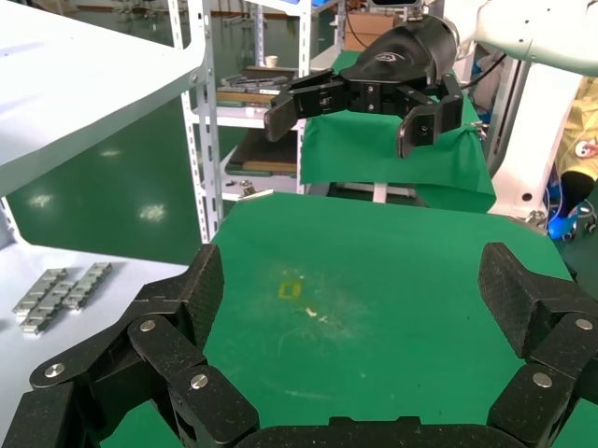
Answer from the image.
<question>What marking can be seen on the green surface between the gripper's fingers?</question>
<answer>A small yellowish square outline</answer>
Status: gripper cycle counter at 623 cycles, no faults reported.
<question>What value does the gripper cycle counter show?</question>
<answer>623 cycles</answer>
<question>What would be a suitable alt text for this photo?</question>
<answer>A black gripper faces a worktop in a workshop, with another robot arm and metal shelving behind it.</answer>
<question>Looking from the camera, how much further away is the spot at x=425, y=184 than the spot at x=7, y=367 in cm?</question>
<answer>78.1 centimetres.</answer>
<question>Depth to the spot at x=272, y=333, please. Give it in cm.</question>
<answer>51.9 centimetres.</answer>
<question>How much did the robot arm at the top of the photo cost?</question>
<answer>Can't tell from the photo</answer>
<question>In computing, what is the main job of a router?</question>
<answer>A router forwards data between different networks.</answer>
